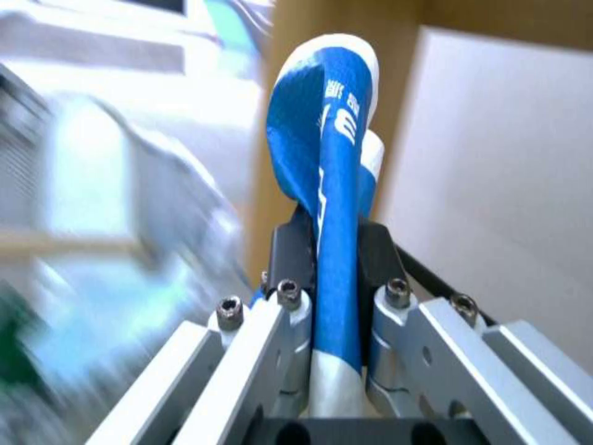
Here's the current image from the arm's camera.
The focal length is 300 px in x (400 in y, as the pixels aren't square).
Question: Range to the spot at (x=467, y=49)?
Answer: 82.1 centimetres.

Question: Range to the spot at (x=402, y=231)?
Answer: 105.3 centimetres.

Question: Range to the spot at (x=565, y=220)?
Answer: 69.9 centimetres.

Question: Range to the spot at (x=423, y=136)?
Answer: 95.1 centimetres.

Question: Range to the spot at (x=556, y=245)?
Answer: 71.6 centimetres.

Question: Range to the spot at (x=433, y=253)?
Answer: 96.6 centimetres.

